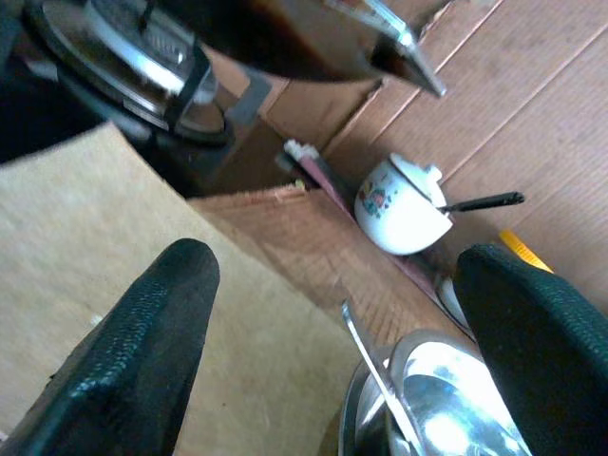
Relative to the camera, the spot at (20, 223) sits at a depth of 132 mm.
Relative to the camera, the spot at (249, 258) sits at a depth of 203 mm.
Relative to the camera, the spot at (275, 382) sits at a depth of 162 mm.
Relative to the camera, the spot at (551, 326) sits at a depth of 66 mm.
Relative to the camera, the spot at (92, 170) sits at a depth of 171 mm.
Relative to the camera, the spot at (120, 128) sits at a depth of 254 mm.
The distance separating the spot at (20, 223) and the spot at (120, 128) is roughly 139 mm.
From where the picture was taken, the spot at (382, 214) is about 449 mm away.
